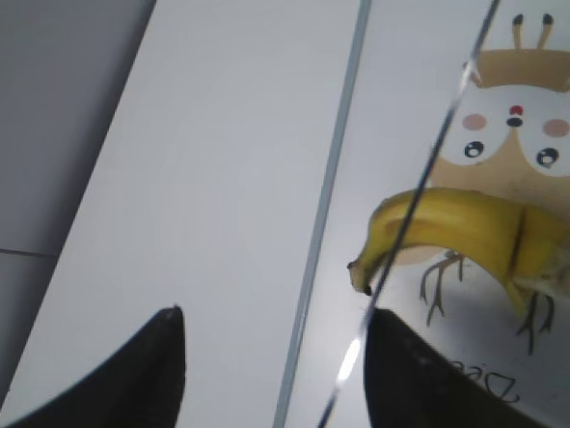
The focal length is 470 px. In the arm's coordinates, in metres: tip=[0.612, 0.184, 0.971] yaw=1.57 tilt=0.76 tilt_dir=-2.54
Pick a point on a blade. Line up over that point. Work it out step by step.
Blade: at (350, 357)
Spot straight below the gripper: (423, 343)
Error right in the image ≈ -0.046 m
Error up in the image ≈ -0.010 m
Image right, in the arm's axes = (cos(yaw), sin(yaw)) = (cos(1.57), sin(1.57)) = (0.001, 1.000)
Image up, in the arm's axes = (-sin(yaw), cos(yaw)) = (-1.000, 0.001)
Move = error right × image right + error up × image up = -0.046 × (0.001, 1.000) + (-0.010) × (-1.000, 0.001) = (0.010, -0.046) m
New position = tip + move = (0.612, 0.184) + (0.010, -0.046) = (0.622, 0.138) m
Distance to move = √(0.010² + (-0.046)²) = 0.047 m
Already lined up (within 0.02 m)? 0.047 ≥ 0.02, so no
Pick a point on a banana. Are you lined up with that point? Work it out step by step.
Banana: at (517, 241)
Spot straight below the gripper: (423, 343)
Error right in the image ≈ 0.057 m
Error up in the image ≈ 0.053 m
Image right, in the arm's axes = (cos(yaw), sin(yaw)) = (cos(1.57), sin(1.57)) = (0.001, 1.000)
Image up, in the arm's axes = (-sin(yaw), cos(yaw)) = (-1.000, 0.001)
Move = error right × image right + error up × image up = 0.057 × (0.001, 1.000) + 0.053 × (-1.000, 0.001) = (-0.053, 0.057) m
New position = tip + move = (0.612, 0.184) + (-0.053, 0.057) = (0.559, 0.241) m
Distance to move = √((-0.053)² + 0.057²) = 0.078 m
Lined up (within 0.02 m)? 0.078 ≥ 0.02, so no
